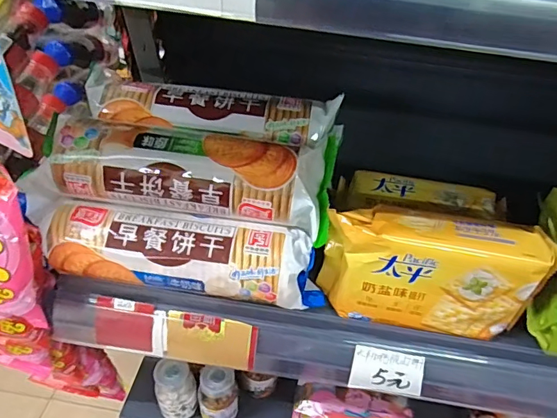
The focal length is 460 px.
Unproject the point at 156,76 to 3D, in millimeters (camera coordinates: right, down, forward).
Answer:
(-133, -144, 505)

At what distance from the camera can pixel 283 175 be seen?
0.304m

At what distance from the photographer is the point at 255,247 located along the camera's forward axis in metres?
0.318

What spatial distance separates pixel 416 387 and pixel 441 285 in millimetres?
88

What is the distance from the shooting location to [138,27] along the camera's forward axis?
0.440m

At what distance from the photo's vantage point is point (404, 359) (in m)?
0.337

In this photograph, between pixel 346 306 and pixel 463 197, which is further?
pixel 463 197

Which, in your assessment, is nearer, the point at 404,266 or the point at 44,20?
the point at 404,266

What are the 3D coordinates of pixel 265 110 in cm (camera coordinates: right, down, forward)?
(-1.0, -7.6, 35.2)

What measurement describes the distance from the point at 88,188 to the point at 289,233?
0.462ft

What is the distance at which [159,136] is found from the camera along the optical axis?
0.314 m

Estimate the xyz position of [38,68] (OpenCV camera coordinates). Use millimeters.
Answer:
(-179, -105, 350)

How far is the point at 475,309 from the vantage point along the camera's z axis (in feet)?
1.023

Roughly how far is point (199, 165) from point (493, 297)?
8.56 inches

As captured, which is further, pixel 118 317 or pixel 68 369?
pixel 68 369

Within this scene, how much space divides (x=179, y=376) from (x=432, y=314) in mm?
303

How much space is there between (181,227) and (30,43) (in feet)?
0.536

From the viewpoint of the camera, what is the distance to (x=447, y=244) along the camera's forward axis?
283mm

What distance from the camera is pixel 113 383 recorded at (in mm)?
544

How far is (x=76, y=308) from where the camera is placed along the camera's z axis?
0.385m

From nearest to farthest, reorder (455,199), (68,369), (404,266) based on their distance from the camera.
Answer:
(404,266) → (455,199) → (68,369)

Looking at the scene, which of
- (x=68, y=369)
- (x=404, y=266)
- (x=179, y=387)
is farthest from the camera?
(x=179, y=387)

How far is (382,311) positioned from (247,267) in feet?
0.341
